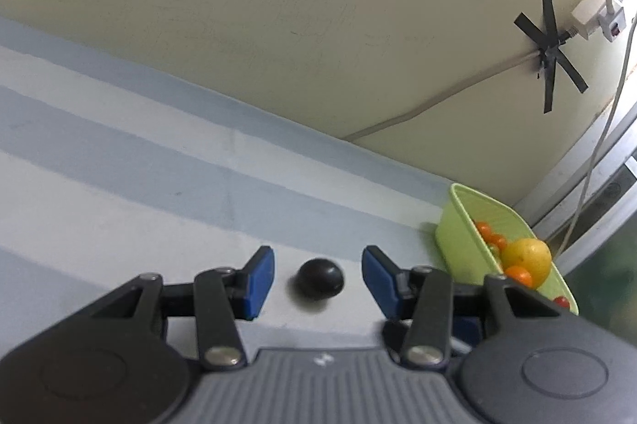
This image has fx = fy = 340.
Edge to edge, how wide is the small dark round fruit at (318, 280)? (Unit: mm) ~30 mm
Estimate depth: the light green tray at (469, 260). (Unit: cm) ~28.4 cm
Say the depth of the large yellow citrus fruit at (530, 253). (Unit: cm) ~31.0 cm
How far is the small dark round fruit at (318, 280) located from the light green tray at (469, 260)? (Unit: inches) ~6.4 in
